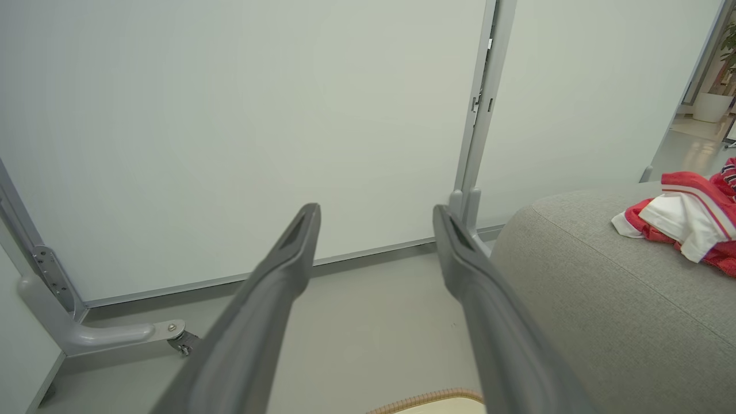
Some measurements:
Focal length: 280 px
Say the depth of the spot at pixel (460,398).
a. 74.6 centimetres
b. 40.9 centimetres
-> b.
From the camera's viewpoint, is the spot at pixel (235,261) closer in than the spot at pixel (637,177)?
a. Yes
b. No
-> a.
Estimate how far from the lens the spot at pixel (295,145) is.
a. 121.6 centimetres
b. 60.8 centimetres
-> b.
